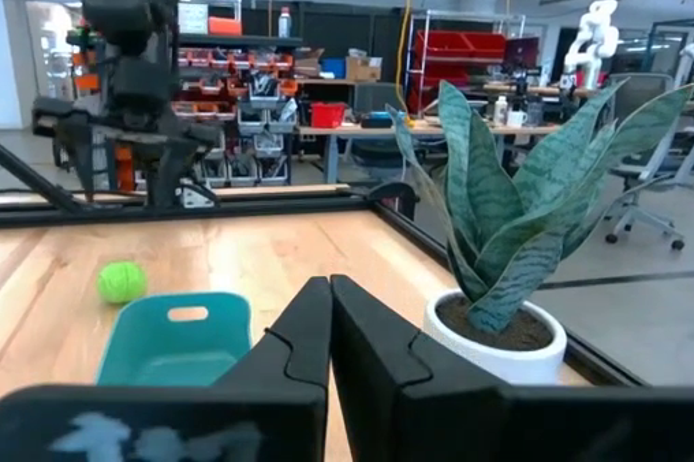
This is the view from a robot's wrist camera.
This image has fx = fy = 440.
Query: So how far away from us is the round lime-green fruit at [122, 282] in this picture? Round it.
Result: 0.46 m
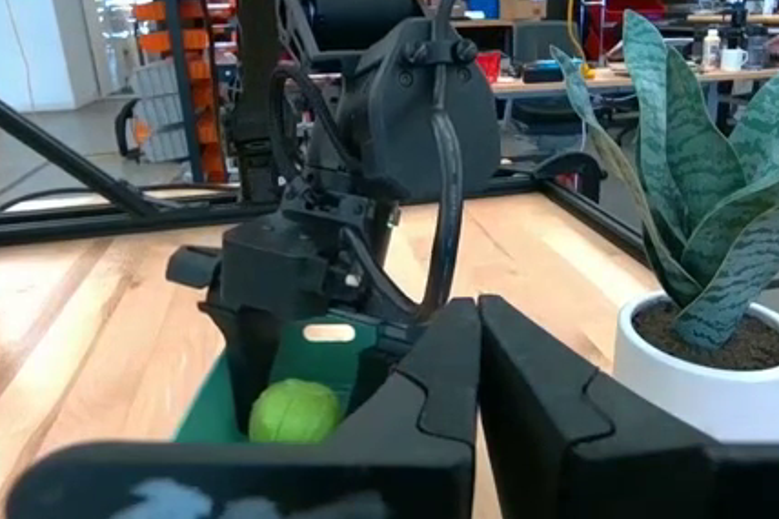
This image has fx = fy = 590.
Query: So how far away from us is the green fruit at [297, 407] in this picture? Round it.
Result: 0.31 m
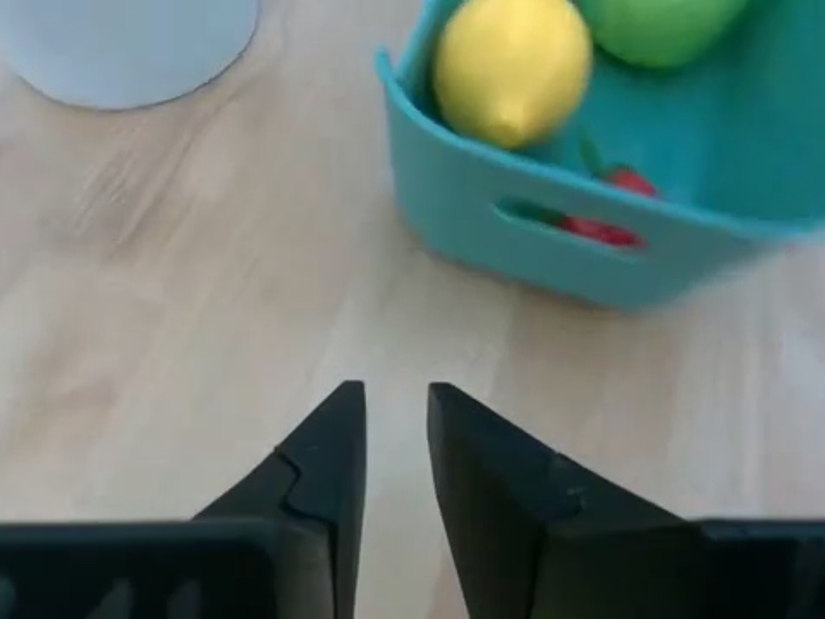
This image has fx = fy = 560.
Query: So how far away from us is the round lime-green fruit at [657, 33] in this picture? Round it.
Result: 0.16 m
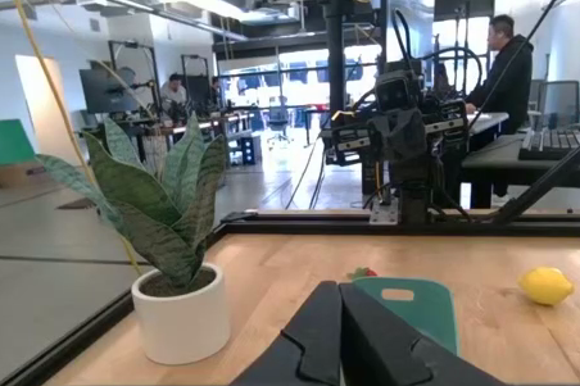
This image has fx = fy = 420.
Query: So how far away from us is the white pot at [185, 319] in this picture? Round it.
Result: 0.40 m
